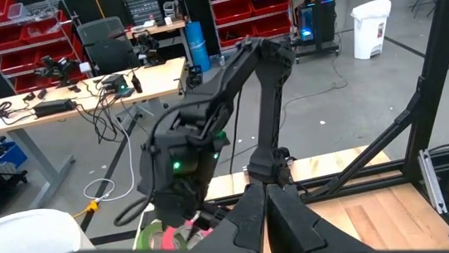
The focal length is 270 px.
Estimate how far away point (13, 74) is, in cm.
351.3
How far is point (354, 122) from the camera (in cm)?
252.8
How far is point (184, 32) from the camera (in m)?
3.903
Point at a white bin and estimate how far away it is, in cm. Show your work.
Pixel: (370, 13)
Opposite edges: (354, 29), (384, 29)
Size in pixels = 384 − 354 = 30 px
Physical size ≈ 37.5 cm
Distance = focal length × physical size / size in pixels = 270 × 37.5 / 30 = 337.5 cm
